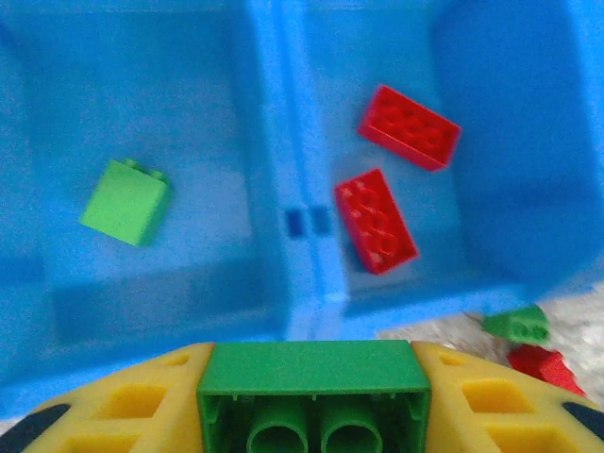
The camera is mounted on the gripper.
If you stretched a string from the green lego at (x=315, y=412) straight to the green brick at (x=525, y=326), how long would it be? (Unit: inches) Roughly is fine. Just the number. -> 9
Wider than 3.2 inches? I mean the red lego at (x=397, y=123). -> no
